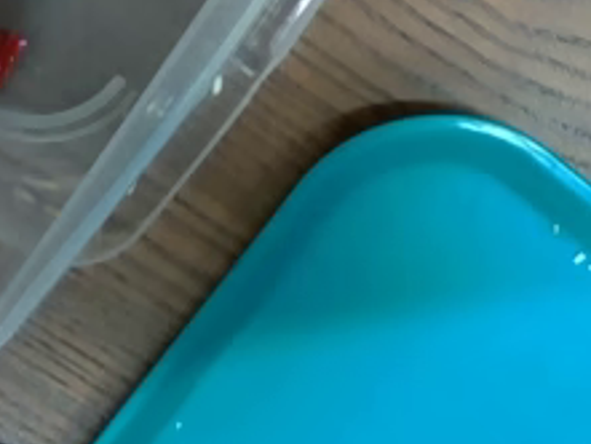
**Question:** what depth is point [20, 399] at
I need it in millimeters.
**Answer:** Roughly 263 mm from the viewpoint.

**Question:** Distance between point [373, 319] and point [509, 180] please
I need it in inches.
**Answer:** ~2.2 in

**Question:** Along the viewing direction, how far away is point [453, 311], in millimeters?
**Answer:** I'd estimate 251 mm.

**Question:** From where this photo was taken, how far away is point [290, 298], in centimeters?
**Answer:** Somewhere near 25.2 cm.

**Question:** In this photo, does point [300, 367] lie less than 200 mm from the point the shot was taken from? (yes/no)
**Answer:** No.

